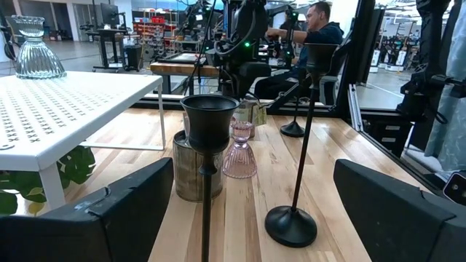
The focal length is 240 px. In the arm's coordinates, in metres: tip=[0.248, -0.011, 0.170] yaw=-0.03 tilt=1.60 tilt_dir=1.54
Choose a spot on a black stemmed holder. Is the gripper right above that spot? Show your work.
Black stemmed holder: at (290, 224)
Where the gripper would land: below the picture
Error right in the picture ≈ 0.069 m
Error up in the picture ≈ 0.151 m
Picture right, in the arm's axes = (cos(yaw), sin(yaw)) = (cos(-0.03), sin(-0.03)) = (1.000, -0.030)
Picture up, in the arm's axes = (-sin(yaw), cos(yaw)) = (0.030, 1.000)
Move = error right × picture right + error up × picture up = 0.069 × (1.000, -0.030) + 0.151 × (0.030, 1.000) = (0.074, 0.149) m
Goal = tip + move = (0.248, -0.011) + (0.074, 0.149) = (0.322, 0.138) m
Length of the move = √(0.074² + 0.149²) = 0.166 m
Lined up (within 0.02 m)? 0.166 ≥ 0.02, so no
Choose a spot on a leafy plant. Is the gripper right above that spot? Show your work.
Leafy plant: at (76, 163)
Where the gripper would land: below the picture
Error right in the picture ≈ -0.221 m
Error up in the picture ≈ 0.190 m
Picture right, in the arm's axes = (cos(yaw), sin(yaw)) = (cos(-0.03), sin(-0.03)) = (1.000, -0.030)
Picture up, in the arm's axes = (-sin(yaw), cos(yaw)) = (0.030, 1.000)
Move = error right × picture right + error up × picture up = -0.221 × (1.000, -0.030) + 0.190 × (0.030, 1.000) = (-0.215, 0.197) m
Goal = tip + move = (0.248, -0.011) + (-0.215, 0.197) = (0.033, 0.186) m
Length of the move = √((-0.215)² + 0.197²) = 0.292 m
Lined up (within 0.02 m)? 0.292 ≥ 0.02, so no
